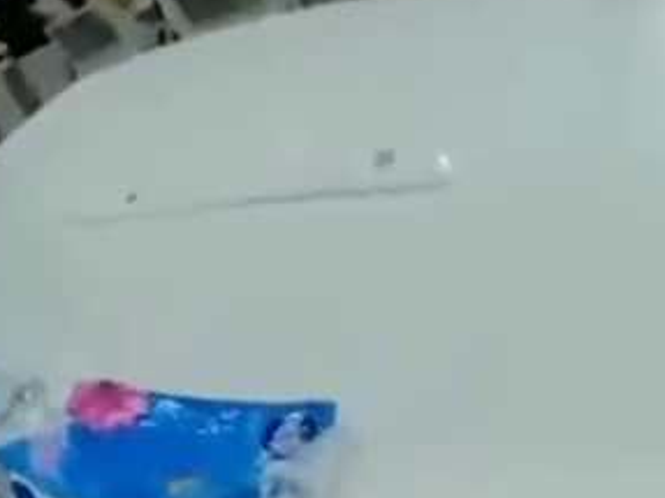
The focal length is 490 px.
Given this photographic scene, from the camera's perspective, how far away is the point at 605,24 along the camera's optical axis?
487mm

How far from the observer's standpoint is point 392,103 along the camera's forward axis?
393 mm

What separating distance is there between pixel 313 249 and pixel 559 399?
0.150 m

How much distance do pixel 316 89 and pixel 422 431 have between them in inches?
14.32

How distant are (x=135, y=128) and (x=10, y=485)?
0.441m

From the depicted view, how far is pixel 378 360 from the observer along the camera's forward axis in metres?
0.202

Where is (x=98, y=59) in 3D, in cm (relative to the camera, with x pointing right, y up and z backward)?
(-121.5, 108.6, -233.9)

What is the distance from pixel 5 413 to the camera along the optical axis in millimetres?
211

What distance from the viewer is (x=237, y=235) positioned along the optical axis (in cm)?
29.5

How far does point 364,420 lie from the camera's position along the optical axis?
180mm

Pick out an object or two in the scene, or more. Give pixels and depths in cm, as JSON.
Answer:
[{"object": "tissue pack", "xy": [161, 473], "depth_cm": 15.5}]

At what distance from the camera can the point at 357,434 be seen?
17.6 centimetres

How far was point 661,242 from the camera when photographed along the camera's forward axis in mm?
216

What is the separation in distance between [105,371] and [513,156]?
0.891 ft

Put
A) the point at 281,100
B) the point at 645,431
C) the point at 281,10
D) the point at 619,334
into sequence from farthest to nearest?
1. the point at 281,10
2. the point at 281,100
3. the point at 619,334
4. the point at 645,431

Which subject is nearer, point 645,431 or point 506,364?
point 645,431

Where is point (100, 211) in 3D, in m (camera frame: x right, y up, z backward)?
(-0.189, 0.035, -0.375)

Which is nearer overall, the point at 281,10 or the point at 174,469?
the point at 174,469
